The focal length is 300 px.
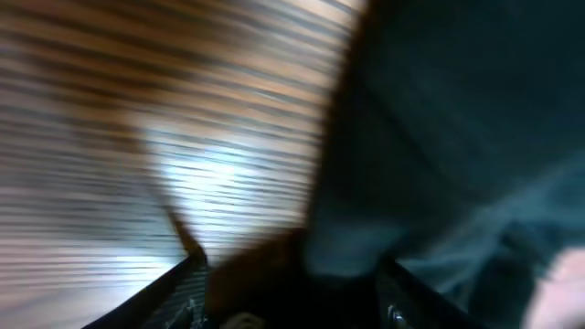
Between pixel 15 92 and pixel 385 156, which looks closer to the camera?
pixel 15 92

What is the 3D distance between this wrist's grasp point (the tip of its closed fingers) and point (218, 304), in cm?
3.8

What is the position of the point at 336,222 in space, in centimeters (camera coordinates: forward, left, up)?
(9.9, -1.4, -1.9)

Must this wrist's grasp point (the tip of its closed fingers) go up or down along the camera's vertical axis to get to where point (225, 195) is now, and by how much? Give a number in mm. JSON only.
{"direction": "up", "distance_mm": 26}

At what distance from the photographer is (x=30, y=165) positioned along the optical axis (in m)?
0.060

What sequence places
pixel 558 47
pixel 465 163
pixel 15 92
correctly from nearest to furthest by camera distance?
pixel 15 92 → pixel 558 47 → pixel 465 163

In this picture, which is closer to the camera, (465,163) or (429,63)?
(429,63)

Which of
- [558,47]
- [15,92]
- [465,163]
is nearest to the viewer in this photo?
[15,92]

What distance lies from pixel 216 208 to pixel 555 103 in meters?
0.102

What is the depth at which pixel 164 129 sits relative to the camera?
2.49 inches

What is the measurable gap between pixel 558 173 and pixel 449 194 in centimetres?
4.6

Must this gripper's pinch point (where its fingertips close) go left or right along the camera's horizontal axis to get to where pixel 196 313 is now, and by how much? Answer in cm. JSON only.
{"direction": "left", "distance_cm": 2.7}

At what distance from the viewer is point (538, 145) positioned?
97mm

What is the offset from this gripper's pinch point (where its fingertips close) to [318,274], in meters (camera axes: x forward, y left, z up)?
(0.021, -0.011, -0.009)

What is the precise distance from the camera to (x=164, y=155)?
0.221 ft

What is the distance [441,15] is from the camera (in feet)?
0.200

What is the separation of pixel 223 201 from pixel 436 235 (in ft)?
0.285

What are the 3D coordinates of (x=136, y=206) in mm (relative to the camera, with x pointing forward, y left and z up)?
(74, 39, -10)

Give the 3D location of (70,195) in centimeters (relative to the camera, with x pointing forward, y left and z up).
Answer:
(6.7, 5.1, -0.7)

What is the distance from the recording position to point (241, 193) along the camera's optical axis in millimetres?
81

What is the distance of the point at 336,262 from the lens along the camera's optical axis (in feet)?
0.371

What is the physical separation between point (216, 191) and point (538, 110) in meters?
0.095

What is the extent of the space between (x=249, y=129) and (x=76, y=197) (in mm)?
43

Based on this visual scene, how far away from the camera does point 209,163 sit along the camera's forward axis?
0.236ft

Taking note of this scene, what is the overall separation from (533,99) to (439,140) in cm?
2.8

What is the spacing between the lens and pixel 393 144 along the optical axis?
0.266 feet
